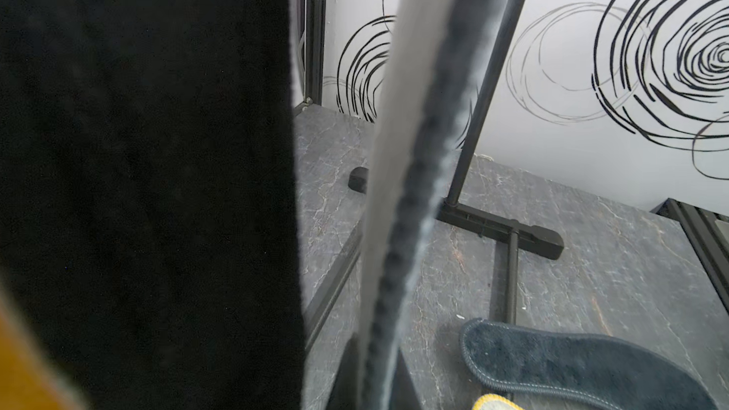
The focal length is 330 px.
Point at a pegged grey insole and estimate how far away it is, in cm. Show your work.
Location: (593, 369)
Edge pixels: (461, 338), (716, 408)
Size in pixels = √((716 − 461)² + (408 − 338)²) = 264 px
True size ≈ 26.0 cm
Distance from the camera = focal length × true size / size in pixels = 330 × 26.0 / 264 = 32.5 cm
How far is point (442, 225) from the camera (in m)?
0.483
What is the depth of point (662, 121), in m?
0.549
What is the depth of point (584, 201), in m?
0.567
